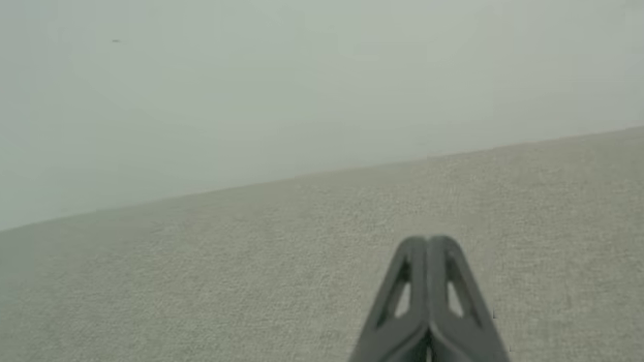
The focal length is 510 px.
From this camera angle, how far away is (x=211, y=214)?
1.706 feet

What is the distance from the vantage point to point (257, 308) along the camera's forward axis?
33.9 centimetres

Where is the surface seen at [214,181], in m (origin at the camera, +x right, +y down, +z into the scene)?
(-0.160, 0.002, 0.817)

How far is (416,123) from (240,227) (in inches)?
12.01

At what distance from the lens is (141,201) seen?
890 millimetres

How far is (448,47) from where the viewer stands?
0.61 m

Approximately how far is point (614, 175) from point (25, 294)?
0.51 m

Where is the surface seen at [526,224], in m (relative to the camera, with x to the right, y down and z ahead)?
(0.135, 0.028, 0.318)

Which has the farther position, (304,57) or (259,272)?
(304,57)

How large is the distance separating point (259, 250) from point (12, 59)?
2.057 ft

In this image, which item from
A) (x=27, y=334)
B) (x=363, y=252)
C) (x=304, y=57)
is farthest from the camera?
(x=304, y=57)

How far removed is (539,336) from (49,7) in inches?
30.74

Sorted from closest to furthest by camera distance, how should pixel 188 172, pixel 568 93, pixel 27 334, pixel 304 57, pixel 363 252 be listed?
pixel 363 252, pixel 27 334, pixel 568 93, pixel 304 57, pixel 188 172

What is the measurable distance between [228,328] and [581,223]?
9.27 inches

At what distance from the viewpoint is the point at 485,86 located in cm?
61.8

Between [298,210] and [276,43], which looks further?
[276,43]

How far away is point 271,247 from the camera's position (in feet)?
1.34

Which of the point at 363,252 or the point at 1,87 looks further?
the point at 1,87

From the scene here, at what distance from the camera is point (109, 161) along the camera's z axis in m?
0.87

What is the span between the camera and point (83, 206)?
941 millimetres

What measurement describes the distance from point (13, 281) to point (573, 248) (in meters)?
0.51

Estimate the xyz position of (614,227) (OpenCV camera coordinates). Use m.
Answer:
(0.181, 0.027, 0.287)

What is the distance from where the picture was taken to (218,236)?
463 millimetres
